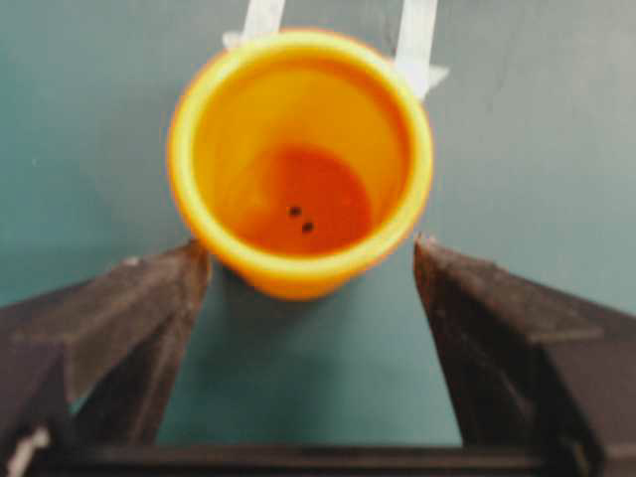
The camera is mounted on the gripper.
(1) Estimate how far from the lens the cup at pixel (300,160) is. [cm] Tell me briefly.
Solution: 19.5 centimetres or so.
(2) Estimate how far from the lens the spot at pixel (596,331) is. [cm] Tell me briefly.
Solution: 8.8 centimetres or so.
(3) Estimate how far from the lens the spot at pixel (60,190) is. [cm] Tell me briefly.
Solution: 19.9 centimetres or so.
